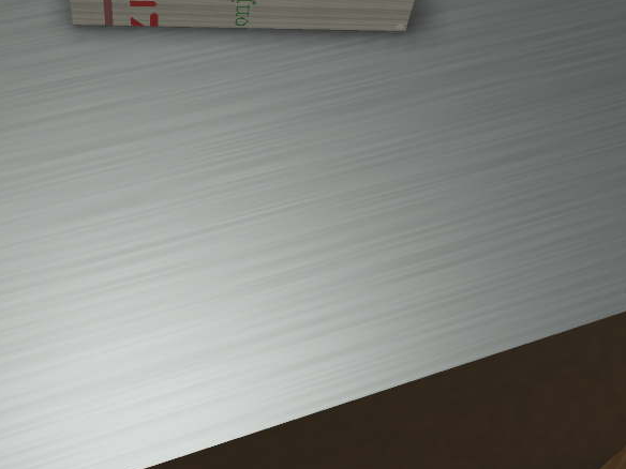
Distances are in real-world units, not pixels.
What is the Euclidean distance between the point at (594, 95) and the point at (448, 0)? A rough figure will do. -> ~0.05 metres
What is the Euclidean distance between the point at (375, 45) and the point at (100, 311)? A rough figure will do. -> ~0.10 metres
What is the Euclidean distance between the point at (462, 346) and the point at (242, 246)? A rough figure will do. -> ~0.05 metres
Looking at this photo, is the point at (242, 246) farther from the camera than the point at (448, 0)? -> nope
what depth is the point at (462, 346) at
A rough figure will do. -> ~0.23 metres
Camera distance of the point at (594, 95)? A rough figure will do. -> ~0.27 metres
